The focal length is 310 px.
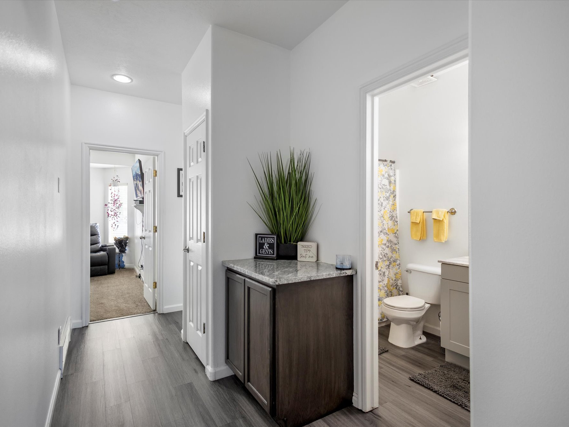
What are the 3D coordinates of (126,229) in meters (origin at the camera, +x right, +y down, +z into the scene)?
(-3.86, 0.40, 7.39)

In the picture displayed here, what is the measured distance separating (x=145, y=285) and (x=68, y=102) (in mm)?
2714

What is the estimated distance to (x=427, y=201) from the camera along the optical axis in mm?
3454

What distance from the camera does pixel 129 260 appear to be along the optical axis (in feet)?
23.6

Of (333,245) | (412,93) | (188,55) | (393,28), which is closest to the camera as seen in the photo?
(393,28)

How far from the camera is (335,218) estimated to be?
230 centimetres

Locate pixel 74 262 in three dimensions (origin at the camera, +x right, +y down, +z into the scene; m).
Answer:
(-2.39, 0.56, 3.42)

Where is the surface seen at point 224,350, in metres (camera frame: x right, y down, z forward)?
(-0.48, 1.10, 2.47)

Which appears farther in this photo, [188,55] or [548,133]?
[188,55]

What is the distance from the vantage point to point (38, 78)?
159 centimetres

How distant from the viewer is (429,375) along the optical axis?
245 centimetres

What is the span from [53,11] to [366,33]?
217 centimetres

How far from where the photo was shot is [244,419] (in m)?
1.93

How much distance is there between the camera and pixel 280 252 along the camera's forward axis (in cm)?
252

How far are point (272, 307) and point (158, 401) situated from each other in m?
1.11

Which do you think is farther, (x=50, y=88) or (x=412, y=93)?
(x=412, y=93)

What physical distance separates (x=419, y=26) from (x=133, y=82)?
300 centimetres

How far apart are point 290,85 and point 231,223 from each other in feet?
4.53

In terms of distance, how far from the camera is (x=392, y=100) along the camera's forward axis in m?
3.81

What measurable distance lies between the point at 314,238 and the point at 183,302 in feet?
5.03

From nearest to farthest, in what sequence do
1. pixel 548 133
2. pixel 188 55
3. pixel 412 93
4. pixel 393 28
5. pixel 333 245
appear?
pixel 548 133 < pixel 393 28 < pixel 333 245 < pixel 188 55 < pixel 412 93

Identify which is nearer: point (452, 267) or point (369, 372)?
point (369, 372)

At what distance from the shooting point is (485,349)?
0.95 meters
